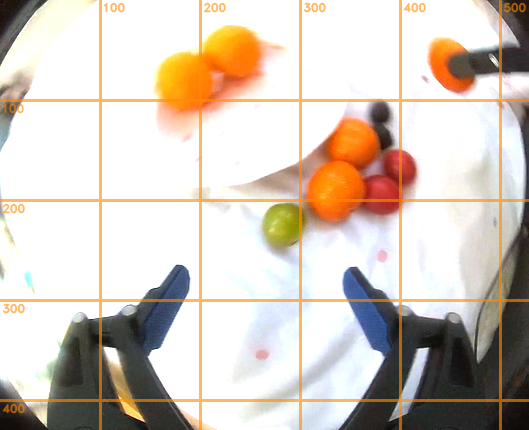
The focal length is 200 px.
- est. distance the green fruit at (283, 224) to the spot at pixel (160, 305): 9.3 cm
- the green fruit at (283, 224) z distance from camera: 13.9 cm
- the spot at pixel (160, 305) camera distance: 7.4 cm
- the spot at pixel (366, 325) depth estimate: 7.6 cm
